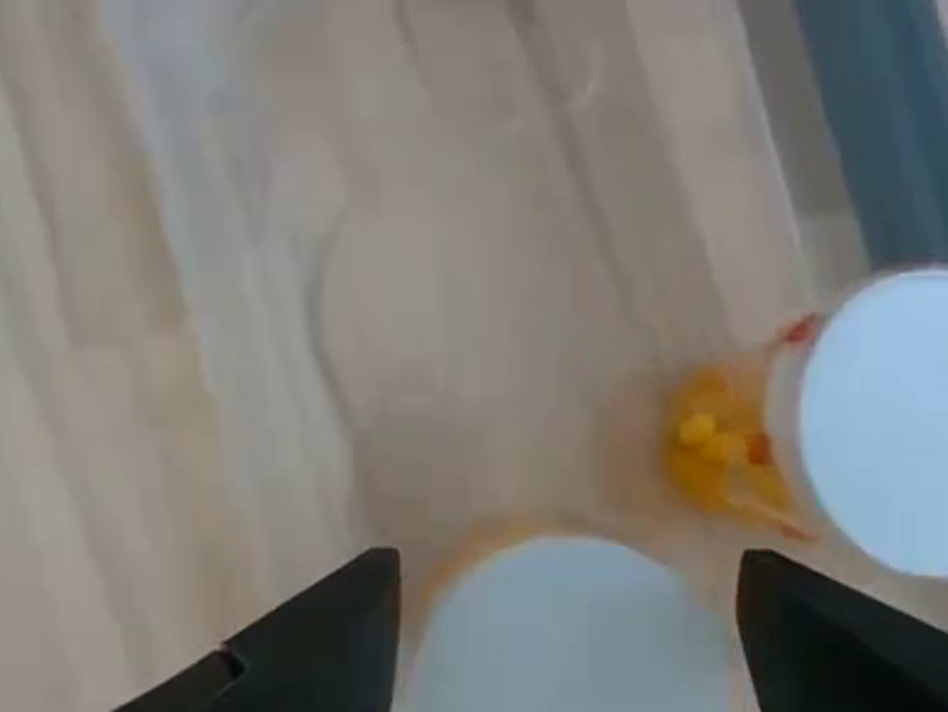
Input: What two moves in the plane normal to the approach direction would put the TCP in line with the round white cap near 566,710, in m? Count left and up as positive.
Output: +0.003, -0.014
